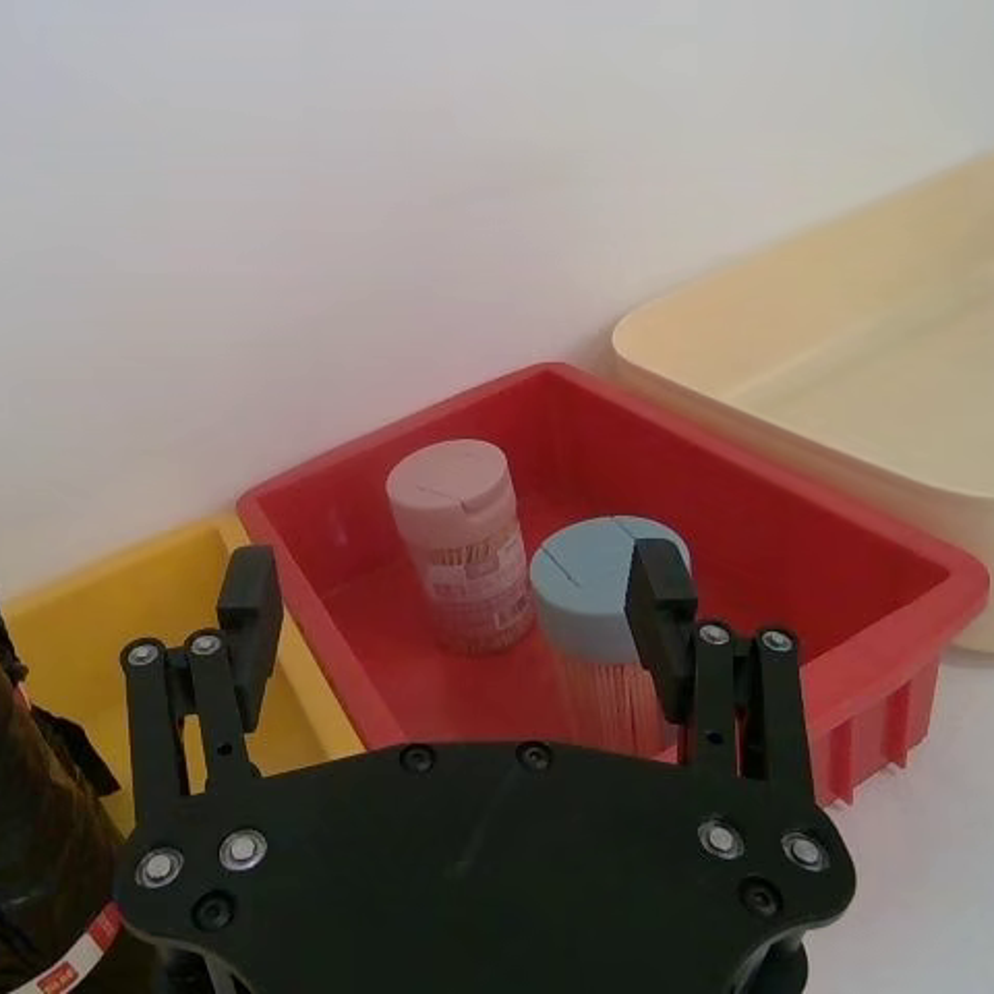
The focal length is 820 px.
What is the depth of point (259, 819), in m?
0.111
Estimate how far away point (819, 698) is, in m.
0.227
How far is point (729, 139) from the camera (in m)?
0.458
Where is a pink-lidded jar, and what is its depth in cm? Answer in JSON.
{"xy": [448, 491], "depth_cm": 33.5}
